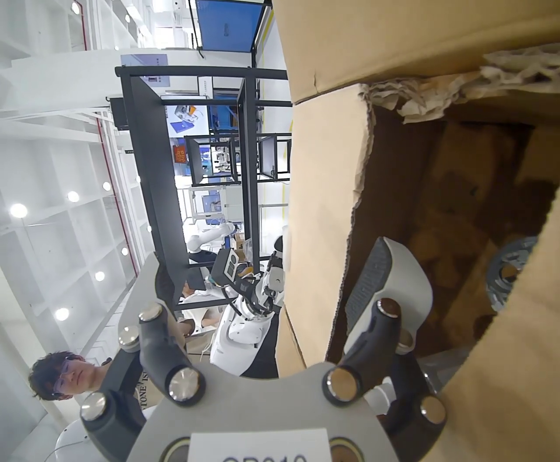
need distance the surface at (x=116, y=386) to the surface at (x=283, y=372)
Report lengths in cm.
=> roughly 28.1 centimeters
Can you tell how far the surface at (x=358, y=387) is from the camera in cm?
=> Close to 5.5 centimeters.
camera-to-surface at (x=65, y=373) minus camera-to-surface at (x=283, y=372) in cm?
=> The surface at (x=65, y=373) is 50.2 centimeters farther back.
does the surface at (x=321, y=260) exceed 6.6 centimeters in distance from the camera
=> yes
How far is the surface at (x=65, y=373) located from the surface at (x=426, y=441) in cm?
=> approx 129.8 centimeters
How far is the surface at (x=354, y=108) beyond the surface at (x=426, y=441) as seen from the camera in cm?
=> About 3.4 centimeters.
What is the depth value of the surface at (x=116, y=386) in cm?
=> The depth is 6.5 centimeters.
